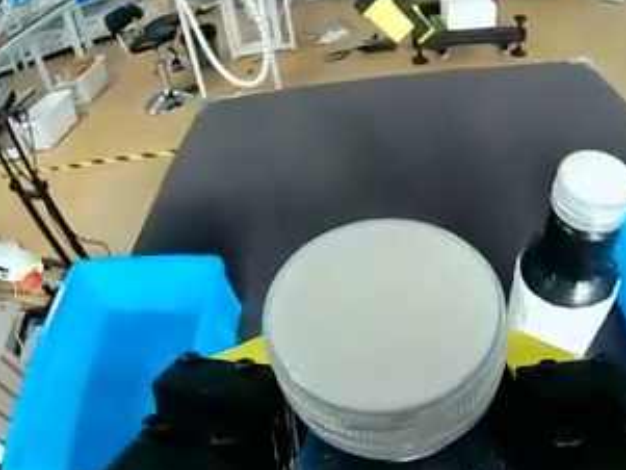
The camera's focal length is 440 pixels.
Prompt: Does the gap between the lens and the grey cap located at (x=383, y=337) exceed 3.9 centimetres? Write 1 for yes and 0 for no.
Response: 1

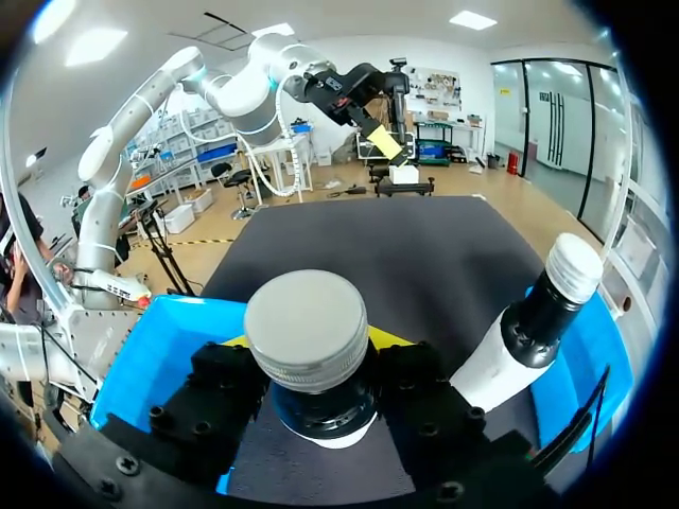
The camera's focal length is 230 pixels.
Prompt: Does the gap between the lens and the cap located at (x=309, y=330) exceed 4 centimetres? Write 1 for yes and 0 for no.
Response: 1

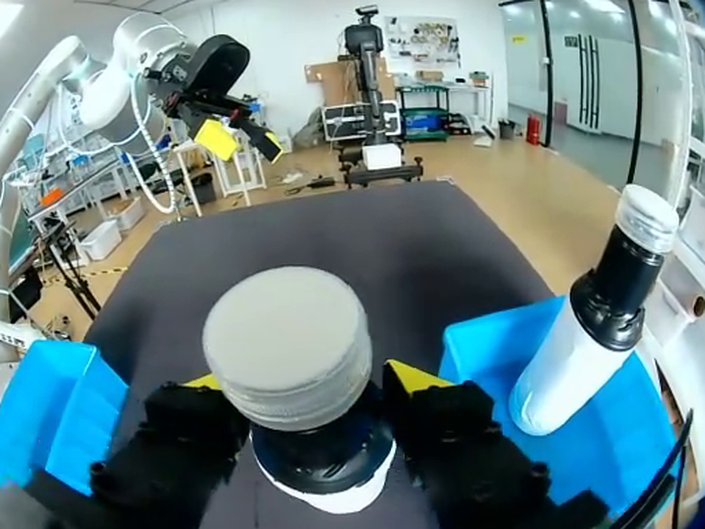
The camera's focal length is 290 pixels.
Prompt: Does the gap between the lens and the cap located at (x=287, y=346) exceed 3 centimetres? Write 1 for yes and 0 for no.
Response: 1

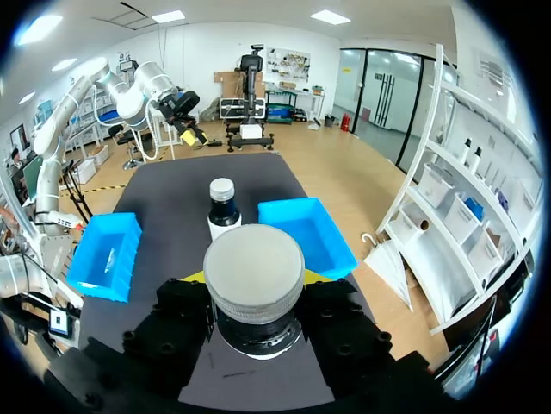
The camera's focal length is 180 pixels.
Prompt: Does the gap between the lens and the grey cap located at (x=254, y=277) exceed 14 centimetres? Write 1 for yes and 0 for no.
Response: 0

